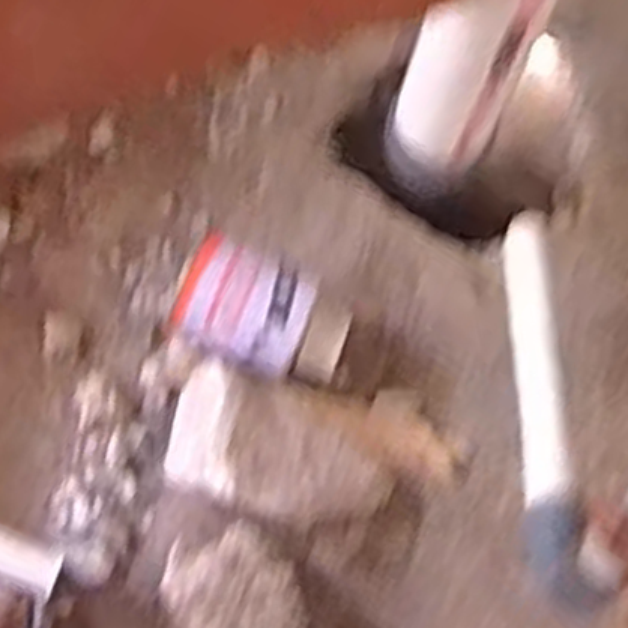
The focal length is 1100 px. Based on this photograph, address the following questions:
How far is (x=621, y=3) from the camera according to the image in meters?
0.627

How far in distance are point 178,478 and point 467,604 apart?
200mm

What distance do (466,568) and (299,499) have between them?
12.7cm

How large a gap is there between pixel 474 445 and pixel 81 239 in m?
0.289

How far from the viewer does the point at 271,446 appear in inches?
25.55

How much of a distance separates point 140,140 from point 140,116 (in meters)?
0.015

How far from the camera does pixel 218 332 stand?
0.659 m

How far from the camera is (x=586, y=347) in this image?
73.2 cm

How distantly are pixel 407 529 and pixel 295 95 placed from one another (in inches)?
11.69

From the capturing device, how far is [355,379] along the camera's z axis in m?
0.714

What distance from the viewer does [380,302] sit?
0.733m

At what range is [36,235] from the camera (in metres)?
0.723

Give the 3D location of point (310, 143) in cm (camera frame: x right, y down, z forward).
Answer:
(-0.3, -11.2, 75.3)

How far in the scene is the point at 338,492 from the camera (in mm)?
658

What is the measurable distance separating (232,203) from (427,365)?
0.169 meters

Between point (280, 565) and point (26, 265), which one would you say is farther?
point (26, 265)

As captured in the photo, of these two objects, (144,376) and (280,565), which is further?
(144,376)

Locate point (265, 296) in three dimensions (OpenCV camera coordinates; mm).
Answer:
(-29, -9, 657)

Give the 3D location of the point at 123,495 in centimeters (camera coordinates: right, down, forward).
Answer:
(-12.0, 11.4, 67.8)

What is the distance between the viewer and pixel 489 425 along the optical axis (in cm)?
71.6

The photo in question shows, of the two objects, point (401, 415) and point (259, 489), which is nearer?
point (259, 489)
